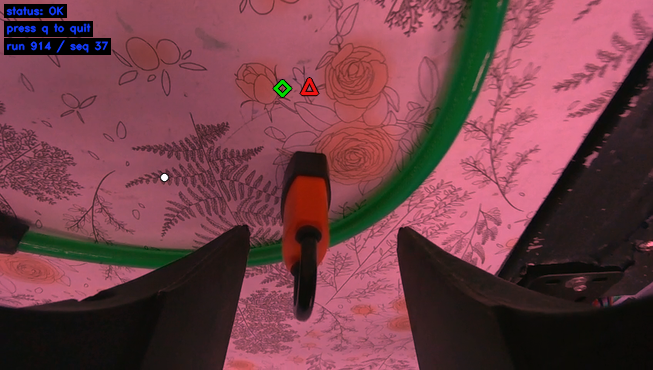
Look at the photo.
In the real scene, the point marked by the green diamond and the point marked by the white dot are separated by 81 mm, point to point.
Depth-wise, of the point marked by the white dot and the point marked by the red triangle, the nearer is the point marked by the red triangle.
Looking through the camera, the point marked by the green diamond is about 137 mm away.
